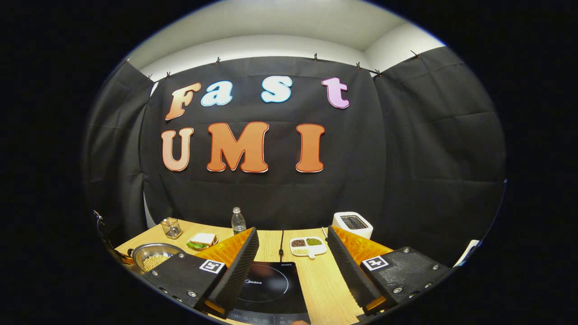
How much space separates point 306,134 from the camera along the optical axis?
2.589 feet

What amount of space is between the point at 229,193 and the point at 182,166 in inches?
14.54

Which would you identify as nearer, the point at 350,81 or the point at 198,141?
the point at 198,141

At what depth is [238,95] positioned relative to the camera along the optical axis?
0.73 metres

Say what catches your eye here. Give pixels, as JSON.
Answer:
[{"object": "cooktop", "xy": [268, 284]}, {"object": "pot", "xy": [146, 248]}]

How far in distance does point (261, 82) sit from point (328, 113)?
0.48 m

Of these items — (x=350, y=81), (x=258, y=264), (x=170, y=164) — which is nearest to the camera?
(x=258, y=264)

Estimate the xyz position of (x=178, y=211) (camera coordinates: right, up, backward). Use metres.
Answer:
(-0.765, -0.352, -0.715)

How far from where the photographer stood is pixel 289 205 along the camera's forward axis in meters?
0.79

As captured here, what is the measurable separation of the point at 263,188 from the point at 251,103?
55.9 cm

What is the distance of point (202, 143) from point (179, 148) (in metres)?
0.19

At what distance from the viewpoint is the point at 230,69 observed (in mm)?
721

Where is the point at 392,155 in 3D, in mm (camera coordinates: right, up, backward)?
(699, 82, -807)

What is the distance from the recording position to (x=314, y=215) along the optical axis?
804mm

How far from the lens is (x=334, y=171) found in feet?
2.66

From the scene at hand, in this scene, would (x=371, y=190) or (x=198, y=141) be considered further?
(x=371, y=190)

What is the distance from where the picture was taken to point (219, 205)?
2.465 feet

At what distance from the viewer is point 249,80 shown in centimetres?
73.8
